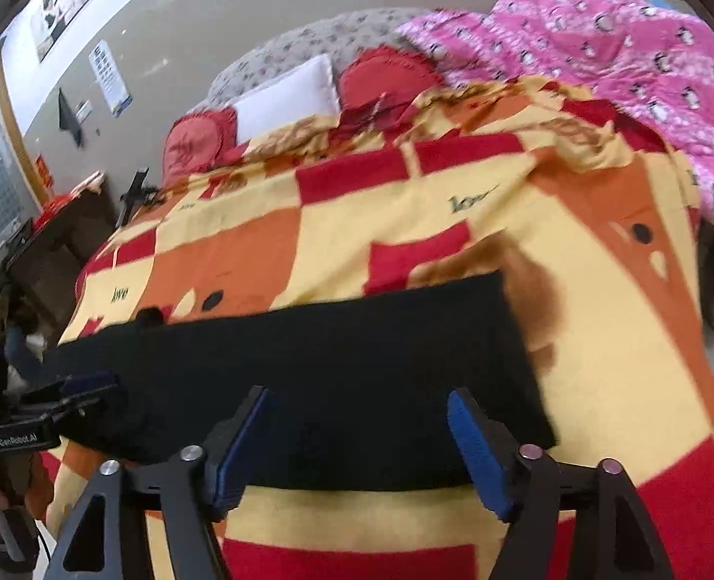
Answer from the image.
Find out if pixel [286, 448] is farther than 20 cm from the camera
Format: JSON
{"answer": false}
Find out if pixel [183, 88] is farther than 80 cm from the camera
Format: JSON
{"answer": true}
Find out if pixel [375, 125] is farther than 150 cm from the camera
Format: JSON
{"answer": false}
Find out if pixel [337, 146] is farther than 50 cm from the camera
Format: JSON
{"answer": true}
